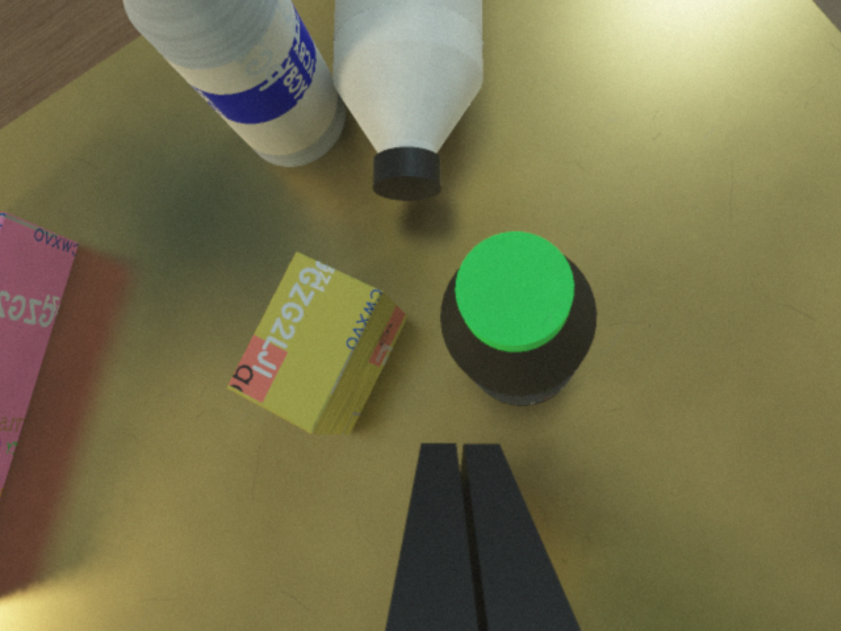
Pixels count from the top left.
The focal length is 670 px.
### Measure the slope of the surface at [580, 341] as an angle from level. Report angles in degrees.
~67°.

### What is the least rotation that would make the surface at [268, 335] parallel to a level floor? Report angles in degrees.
~0°.

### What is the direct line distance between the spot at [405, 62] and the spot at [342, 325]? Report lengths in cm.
~10.9 centimetres.

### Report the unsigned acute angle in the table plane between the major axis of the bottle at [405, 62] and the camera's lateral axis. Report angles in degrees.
~90°.

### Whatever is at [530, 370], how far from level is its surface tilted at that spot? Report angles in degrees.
~67°.

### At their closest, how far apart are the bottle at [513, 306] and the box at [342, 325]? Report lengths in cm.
~3.0 centimetres.

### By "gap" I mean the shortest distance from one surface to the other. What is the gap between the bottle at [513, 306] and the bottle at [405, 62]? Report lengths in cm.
~5.0 centimetres.

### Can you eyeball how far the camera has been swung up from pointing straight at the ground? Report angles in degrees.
~14°.

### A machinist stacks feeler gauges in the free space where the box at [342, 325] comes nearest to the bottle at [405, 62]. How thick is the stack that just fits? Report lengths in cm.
~4.1 centimetres.

